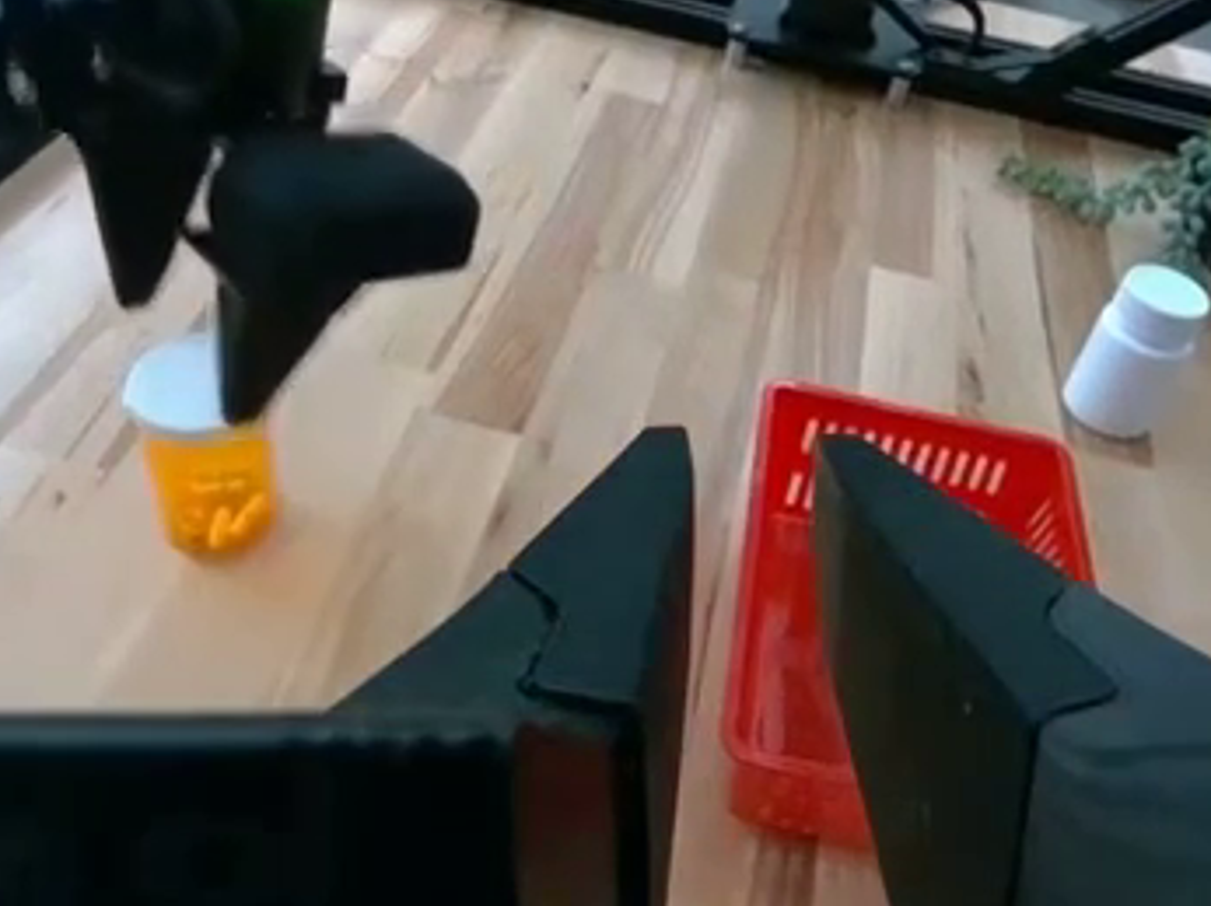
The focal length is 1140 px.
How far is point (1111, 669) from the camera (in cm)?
6.3
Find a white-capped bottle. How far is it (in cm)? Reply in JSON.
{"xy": [1125, 376], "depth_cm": 48.6}
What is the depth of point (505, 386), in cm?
47.2
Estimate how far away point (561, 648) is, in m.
0.064
